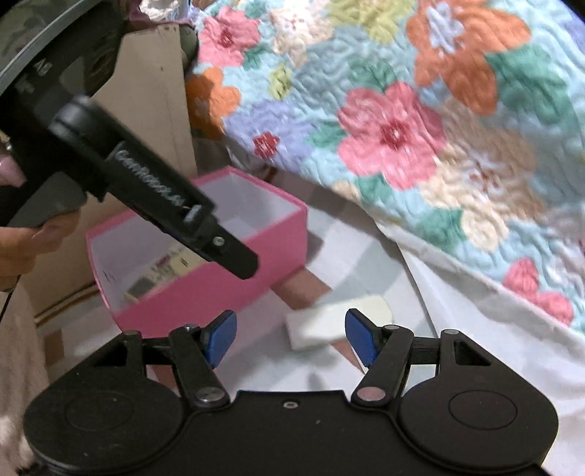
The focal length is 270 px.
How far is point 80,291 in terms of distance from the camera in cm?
38.2

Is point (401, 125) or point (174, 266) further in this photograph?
point (174, 266)

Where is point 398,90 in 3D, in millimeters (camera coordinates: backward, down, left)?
(-295, -215, -145)

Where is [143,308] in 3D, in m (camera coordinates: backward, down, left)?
(-0.246, 0.057, 0.149)

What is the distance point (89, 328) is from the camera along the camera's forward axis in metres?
0.326

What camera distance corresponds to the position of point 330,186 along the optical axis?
360 mm

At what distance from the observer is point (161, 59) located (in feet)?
0.994

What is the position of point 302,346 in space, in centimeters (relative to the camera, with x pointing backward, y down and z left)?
(-31.1, 11.1, -1.6)

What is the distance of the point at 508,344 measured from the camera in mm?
238

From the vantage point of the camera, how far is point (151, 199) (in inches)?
3.56

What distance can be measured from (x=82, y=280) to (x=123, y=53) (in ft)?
1.258

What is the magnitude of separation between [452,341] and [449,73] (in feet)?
0.860

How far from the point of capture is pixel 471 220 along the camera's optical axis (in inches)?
10.38

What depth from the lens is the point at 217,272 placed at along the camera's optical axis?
0.986ft

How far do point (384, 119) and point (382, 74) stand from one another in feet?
0.208

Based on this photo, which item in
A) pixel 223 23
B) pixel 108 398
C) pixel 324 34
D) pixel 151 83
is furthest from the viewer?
pixel 223 23

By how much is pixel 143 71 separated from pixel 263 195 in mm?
283

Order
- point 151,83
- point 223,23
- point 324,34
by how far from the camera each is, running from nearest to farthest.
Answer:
point 324,34 → point 151,83 → point 223,23

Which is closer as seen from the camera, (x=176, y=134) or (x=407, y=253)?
(x=407, y=253)

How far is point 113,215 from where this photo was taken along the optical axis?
14.87 inches

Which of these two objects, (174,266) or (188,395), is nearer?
(188,395)

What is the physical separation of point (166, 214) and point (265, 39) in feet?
1.408

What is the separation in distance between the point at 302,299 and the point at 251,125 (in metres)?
0.281
